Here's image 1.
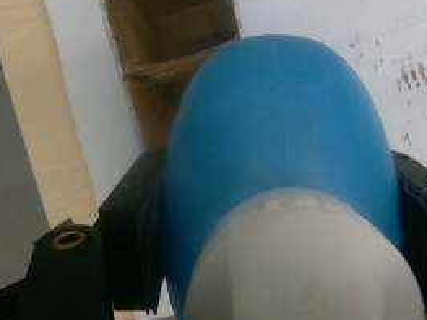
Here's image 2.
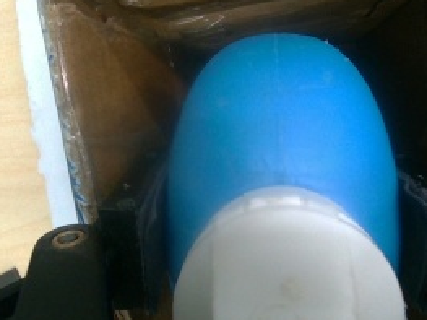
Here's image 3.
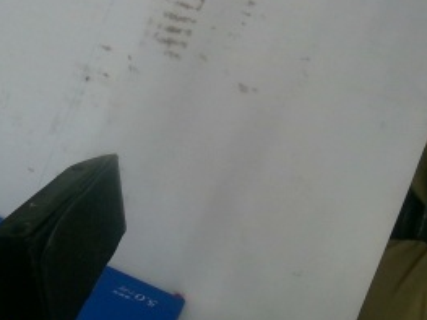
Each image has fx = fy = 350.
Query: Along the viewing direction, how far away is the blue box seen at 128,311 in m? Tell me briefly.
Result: Approximately 0.260 m.
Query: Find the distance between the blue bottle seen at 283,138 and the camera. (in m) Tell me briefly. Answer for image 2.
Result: Its depth is about 0.074 m.
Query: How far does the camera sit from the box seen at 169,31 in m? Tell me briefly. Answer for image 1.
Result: About 0.444 m.
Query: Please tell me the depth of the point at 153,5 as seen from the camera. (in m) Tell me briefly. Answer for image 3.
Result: I'd say 0.309 m.
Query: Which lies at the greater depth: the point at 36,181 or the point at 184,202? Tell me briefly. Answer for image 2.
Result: My answer is the point at 36,181.
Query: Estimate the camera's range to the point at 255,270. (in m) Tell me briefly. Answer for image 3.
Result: That's 0.301 m.
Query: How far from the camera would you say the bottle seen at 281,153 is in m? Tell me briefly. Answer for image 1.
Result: Around 0.074 m.
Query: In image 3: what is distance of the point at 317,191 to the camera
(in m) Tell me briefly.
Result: I'd say 0.296 m.
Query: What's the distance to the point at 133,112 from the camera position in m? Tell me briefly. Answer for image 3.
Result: 0.310 m, roughly.
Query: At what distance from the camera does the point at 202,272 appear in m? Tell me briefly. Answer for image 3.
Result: It's 0.305 m away.
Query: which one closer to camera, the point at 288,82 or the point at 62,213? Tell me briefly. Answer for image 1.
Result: The point at 288,82 sits closer.
